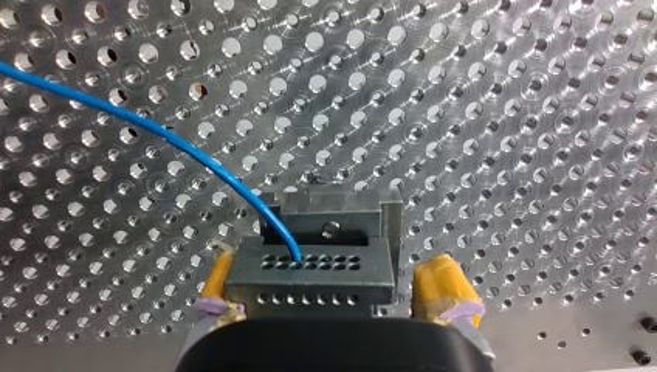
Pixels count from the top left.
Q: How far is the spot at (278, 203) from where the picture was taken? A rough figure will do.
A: Around 14 cm.
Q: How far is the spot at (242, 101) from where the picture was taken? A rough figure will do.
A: Around 24 cm.
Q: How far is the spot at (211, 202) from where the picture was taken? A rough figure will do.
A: Around 26 cm.
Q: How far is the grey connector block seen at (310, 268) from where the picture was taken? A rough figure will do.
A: Around 12 cm.
